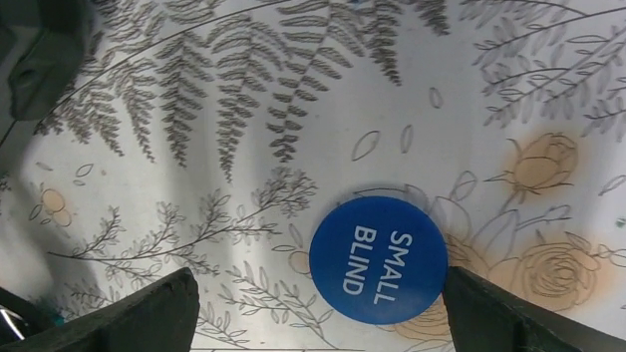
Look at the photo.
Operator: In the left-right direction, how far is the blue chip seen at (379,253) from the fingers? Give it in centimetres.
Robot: 2.0 cm right
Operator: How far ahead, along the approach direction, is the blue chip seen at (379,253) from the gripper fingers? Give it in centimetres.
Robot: 0.6 cm
